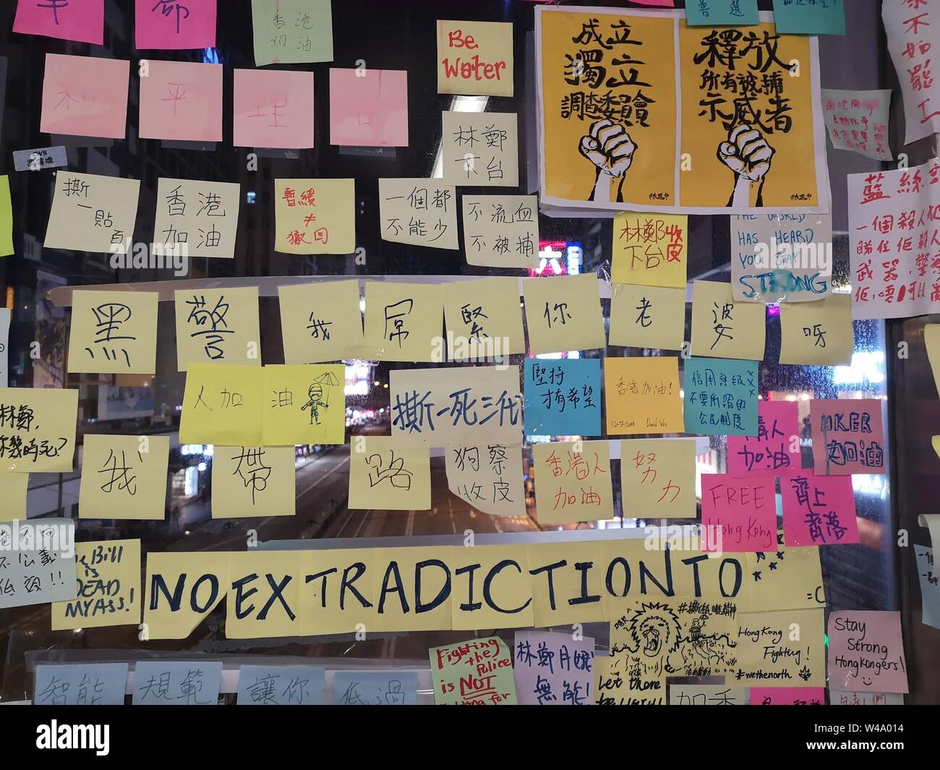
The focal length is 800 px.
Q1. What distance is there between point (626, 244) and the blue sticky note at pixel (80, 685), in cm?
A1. 62.3

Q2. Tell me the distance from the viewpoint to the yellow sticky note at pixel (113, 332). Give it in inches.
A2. 27.7

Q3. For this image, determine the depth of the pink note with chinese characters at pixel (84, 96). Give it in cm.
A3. 70.4

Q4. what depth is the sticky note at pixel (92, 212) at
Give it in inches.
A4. 27.7

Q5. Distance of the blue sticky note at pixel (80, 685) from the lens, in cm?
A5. 70.4

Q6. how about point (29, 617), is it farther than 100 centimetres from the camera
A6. No

